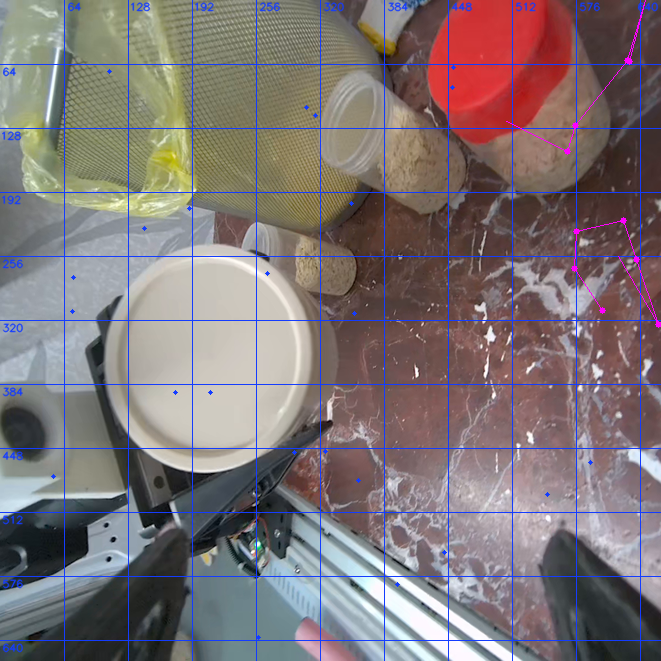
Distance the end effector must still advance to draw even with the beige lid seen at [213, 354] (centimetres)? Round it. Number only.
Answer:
6
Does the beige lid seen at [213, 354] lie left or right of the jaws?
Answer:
left
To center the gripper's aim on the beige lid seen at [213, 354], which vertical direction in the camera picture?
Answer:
up
